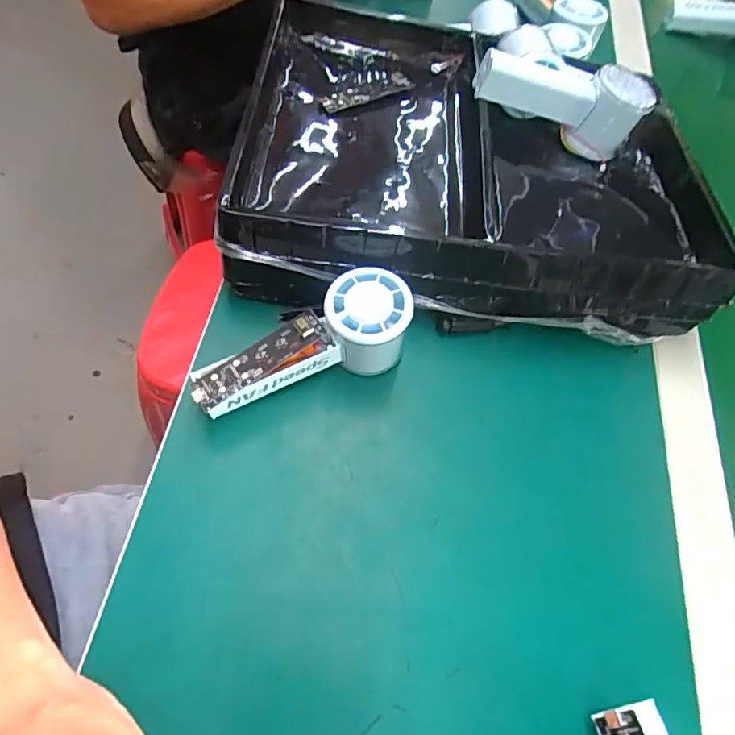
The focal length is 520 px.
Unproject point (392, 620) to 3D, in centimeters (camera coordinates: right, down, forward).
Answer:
(1.5, 15.6, 32.5)

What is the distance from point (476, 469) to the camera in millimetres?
362

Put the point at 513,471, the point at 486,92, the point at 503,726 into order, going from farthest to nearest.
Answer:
the point at 486,92, the point at 513,471, the point at 503,726

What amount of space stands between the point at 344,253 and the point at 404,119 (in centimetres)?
18.0

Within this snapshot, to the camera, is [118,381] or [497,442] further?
[118,381]

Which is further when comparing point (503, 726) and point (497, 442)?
point (497, 442)

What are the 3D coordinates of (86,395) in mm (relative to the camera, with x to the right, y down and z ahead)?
(-600, 59, 1116)

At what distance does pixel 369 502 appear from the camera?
34.4 cm

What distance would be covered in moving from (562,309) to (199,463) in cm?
28.1

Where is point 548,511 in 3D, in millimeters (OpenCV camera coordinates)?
(121, 96, 353)

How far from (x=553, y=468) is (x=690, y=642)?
5.04 inches

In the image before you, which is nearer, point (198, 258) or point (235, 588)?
point (235, 588)

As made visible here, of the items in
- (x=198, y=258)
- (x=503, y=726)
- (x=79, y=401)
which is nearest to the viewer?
(x=503, y=726)

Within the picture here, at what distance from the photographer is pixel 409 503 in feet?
1.136

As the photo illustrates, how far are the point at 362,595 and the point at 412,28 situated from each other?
19.51 inches

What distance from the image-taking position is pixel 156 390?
2.271 ft

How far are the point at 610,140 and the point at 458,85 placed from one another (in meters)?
0.155

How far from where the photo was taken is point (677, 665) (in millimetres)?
321

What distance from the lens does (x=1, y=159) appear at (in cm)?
144.5

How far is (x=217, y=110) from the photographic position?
0.800 meters

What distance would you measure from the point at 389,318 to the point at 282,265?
8.6 centimetres

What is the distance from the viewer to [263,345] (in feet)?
1.106

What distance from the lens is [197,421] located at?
1.137ft
